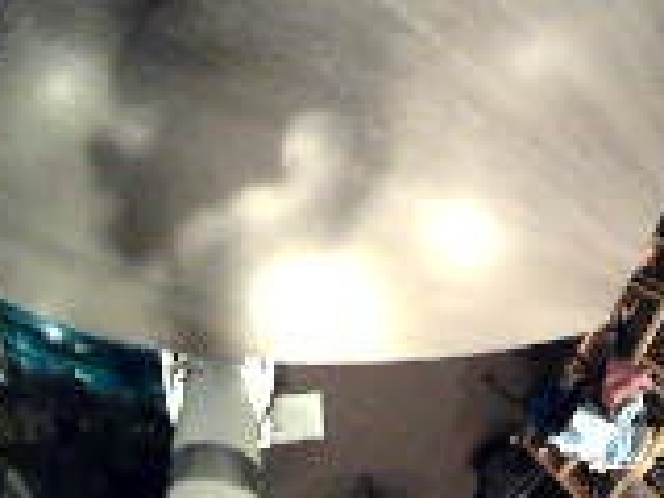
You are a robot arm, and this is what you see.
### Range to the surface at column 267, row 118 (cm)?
Maybe 23.1 centimeters.

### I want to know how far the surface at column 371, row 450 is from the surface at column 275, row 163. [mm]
I'd say 1671 millimeters.

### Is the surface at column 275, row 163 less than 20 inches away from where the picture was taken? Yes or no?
yes

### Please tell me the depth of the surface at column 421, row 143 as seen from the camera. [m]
The surface at column 421, row 143 sits about 0.249 meters away.

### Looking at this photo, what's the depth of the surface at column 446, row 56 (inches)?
8.8 inches, roughly.

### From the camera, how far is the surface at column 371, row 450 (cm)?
Around 148.8 centimeters.

